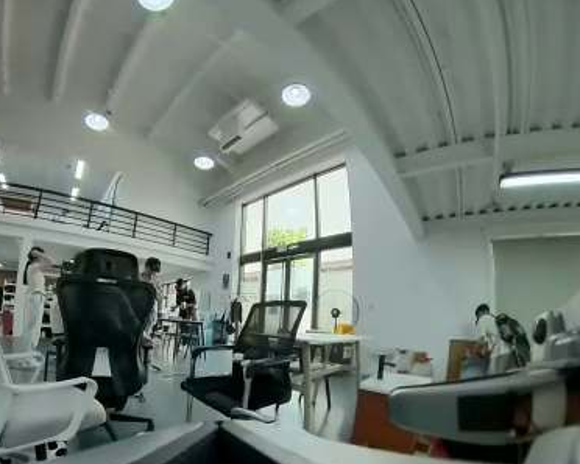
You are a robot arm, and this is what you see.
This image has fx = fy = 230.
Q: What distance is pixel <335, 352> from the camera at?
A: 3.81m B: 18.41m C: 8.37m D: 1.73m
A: A
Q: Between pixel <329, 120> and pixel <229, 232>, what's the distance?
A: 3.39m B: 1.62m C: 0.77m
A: A
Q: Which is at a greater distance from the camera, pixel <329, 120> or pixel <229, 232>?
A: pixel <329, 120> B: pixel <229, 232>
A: B
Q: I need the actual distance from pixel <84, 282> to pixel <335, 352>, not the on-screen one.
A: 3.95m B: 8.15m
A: A
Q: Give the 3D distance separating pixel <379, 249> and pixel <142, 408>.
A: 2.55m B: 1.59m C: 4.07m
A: C
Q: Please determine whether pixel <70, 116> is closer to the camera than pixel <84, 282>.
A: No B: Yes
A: A
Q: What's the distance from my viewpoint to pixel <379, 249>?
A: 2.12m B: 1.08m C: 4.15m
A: C
